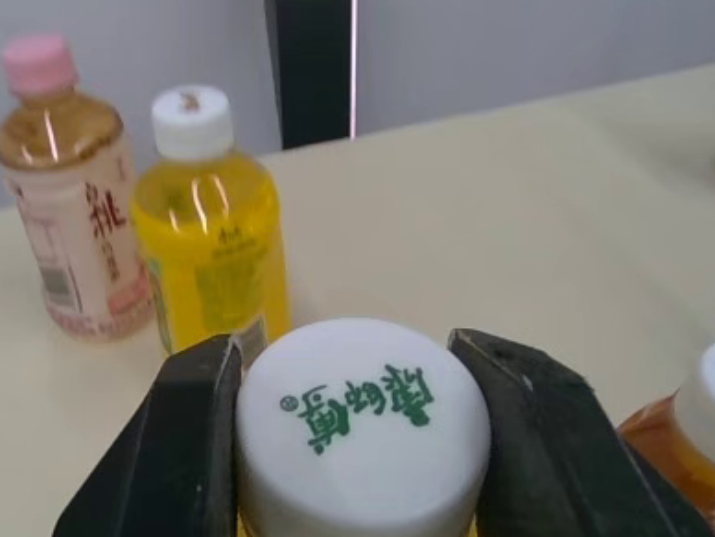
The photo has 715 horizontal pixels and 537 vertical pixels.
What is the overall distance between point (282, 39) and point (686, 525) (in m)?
0.643

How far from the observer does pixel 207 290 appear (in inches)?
11.19

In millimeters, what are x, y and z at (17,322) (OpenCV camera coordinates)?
(-191, 30, 392)

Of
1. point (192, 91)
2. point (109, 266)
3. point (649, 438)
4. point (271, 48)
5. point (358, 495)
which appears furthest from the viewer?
point (271, 48)

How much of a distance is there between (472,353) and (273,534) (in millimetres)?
33

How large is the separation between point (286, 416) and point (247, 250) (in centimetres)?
20.3

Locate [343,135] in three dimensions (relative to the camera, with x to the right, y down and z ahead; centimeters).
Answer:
(-1.6, -13.2, 74.1)

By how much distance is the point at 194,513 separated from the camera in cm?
6.0

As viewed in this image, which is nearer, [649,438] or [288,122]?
[649,438]

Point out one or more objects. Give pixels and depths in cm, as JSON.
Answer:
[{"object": "cap", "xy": [360, 429], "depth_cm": 8.1}]

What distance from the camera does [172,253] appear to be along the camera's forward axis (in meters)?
0.274

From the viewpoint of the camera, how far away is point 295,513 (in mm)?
75

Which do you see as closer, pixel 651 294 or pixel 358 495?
pixel 358 495

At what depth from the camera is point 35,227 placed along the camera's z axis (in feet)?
1.086

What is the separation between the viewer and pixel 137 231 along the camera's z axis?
280mm

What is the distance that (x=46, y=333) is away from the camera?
1.266ft

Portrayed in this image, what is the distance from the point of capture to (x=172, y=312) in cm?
29.7

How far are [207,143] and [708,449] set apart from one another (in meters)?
0.184
